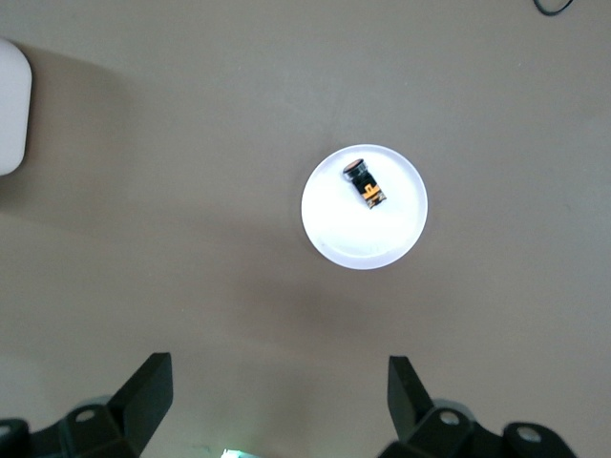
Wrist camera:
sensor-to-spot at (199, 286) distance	595 mm
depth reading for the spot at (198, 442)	646 mm
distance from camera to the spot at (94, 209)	579 mm
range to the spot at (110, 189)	573 mm
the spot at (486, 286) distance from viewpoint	576 mm
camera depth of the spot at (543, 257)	564 mm
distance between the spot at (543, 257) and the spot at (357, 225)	292 mm
